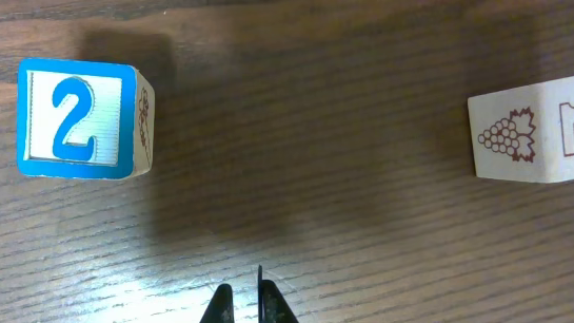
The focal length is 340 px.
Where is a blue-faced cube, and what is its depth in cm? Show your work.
Position in the image: (86, 100)
Endpoints: (83, 177), (87, 62)
Span in the image = sqrt((87 - 83)^2 + (177 - 62)^2) = 115 px
Actual span ≈ 2.9 cm
Distance = focal length * actual span / span in the image = 340 * 2.9 / 115 = 8.6 cm
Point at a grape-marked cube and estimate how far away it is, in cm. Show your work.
Position in the image: (523, 117)
Endpoints: (522, 86), (534, 182)
Span in the image = sqrt((534 - 522)^2 + (182 - 86)^2) = 97 px
Actual span ≈ 2.9 cm
Distance = focal length * actual span / span in the image = 340 * 2.9 / 97 = 10.2 cm
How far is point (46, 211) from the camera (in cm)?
11.7
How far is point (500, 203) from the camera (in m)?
0.13
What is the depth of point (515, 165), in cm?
11.0
